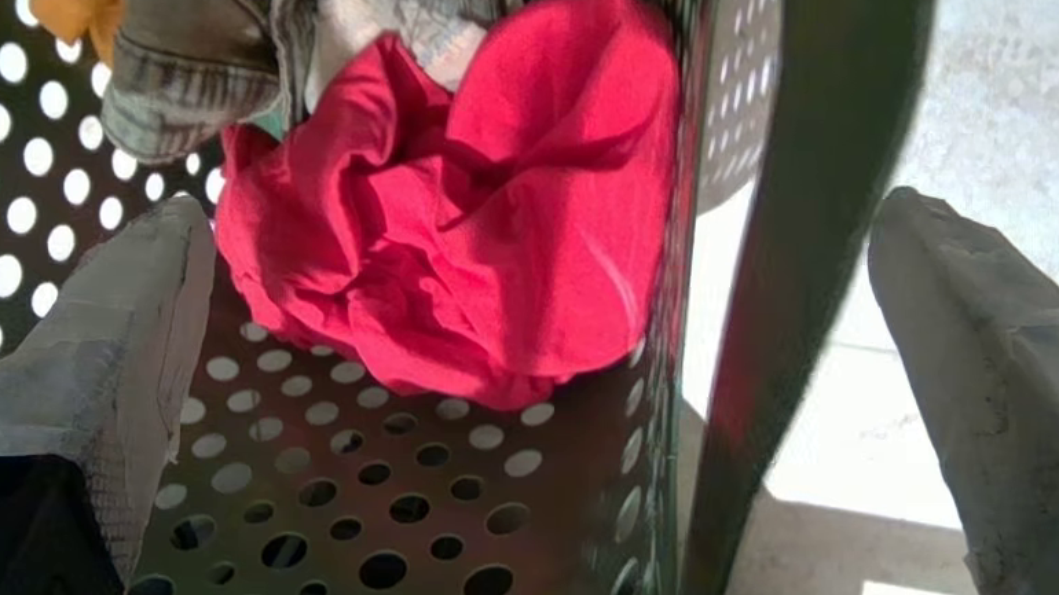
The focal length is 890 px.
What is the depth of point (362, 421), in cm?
37.5
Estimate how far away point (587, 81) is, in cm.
32.1
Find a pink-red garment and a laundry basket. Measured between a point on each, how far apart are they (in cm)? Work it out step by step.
Pink-red garment: at (439, 231), depth ≈ 32.9 cm
Laundry basket: at (420, 568), depth ≈ 31.1 cm
Gap across the image ≈ 11.9 cm
Depth gap = 32.9 - 31.1 = 1.8 cm
Total distance = sqrt(gap across the image^2 + depth gap^2) = sqrt(11.9^2 + 1.8^2) = 12.0 cm
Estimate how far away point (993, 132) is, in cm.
40.8
